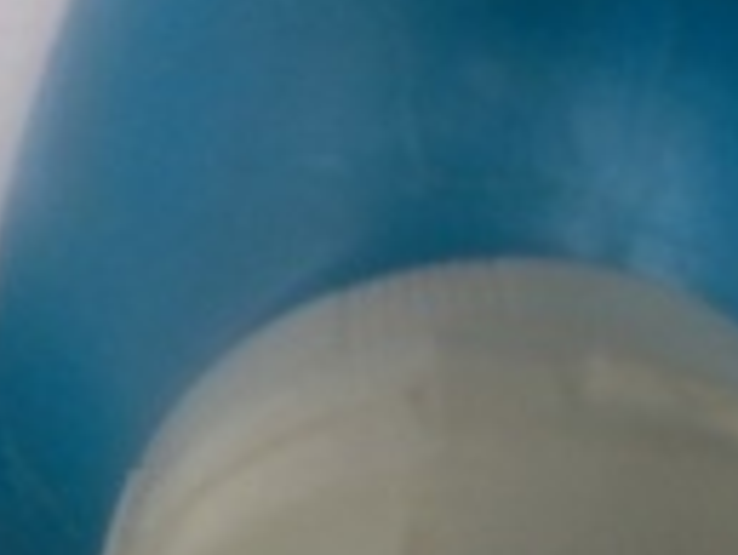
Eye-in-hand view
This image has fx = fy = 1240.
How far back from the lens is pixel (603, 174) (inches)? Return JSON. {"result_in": 2.5}
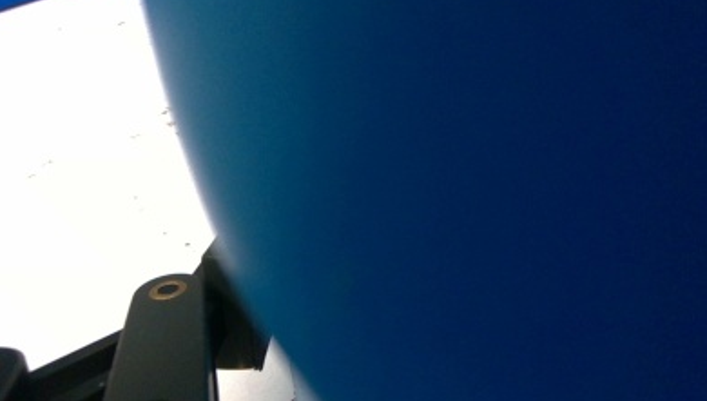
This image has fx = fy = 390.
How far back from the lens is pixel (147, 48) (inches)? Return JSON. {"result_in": 10.9}
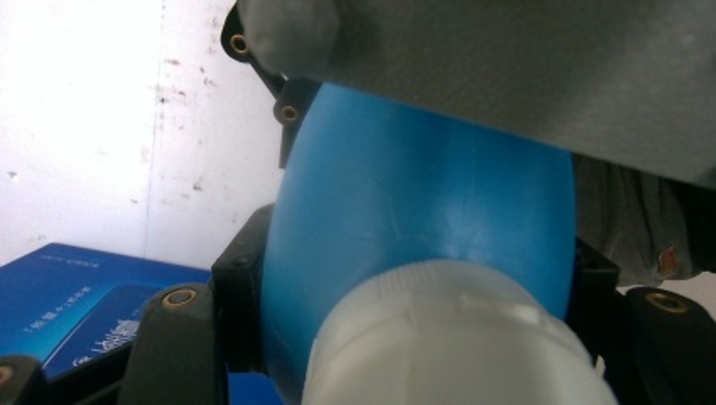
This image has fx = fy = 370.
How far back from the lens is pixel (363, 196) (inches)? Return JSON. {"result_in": 2.6}
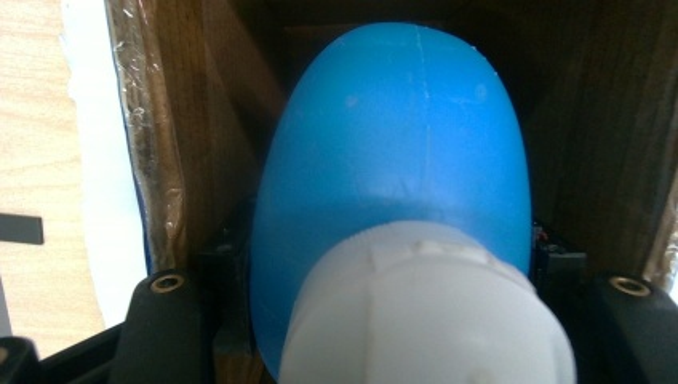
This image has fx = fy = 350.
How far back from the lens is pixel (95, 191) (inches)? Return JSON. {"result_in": 8.7}
